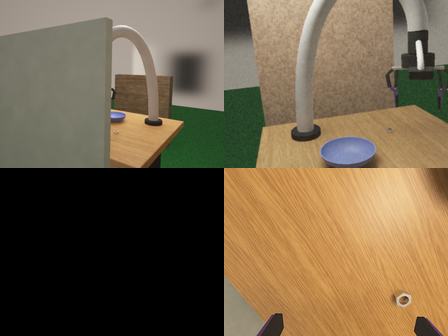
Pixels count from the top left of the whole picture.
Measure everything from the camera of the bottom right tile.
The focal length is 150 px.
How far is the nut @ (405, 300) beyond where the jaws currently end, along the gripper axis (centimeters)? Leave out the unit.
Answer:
8.5
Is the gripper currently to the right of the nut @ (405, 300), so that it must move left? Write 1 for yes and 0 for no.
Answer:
0
